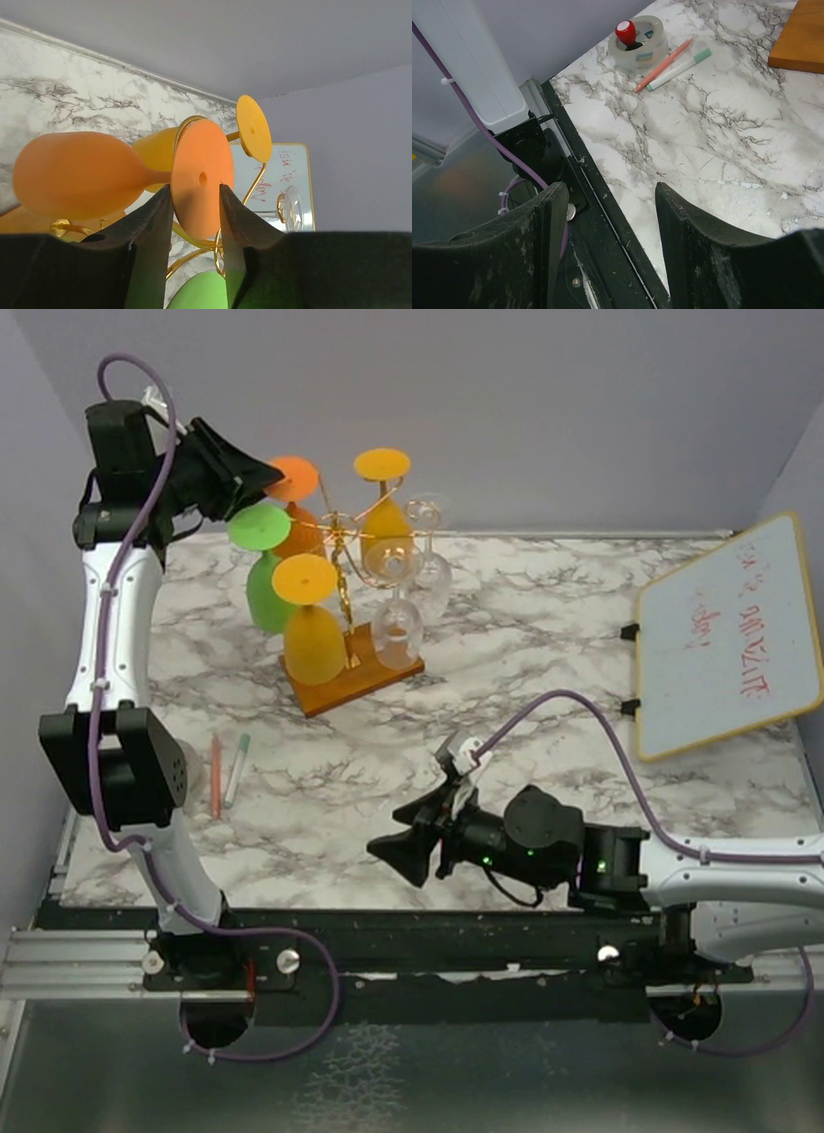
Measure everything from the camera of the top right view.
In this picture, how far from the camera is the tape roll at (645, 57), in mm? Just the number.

451

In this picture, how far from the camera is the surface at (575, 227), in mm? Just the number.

377

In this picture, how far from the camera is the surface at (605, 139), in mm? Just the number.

435

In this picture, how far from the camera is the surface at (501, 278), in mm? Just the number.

68

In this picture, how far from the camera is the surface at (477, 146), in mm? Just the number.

574

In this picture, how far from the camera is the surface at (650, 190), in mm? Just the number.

360

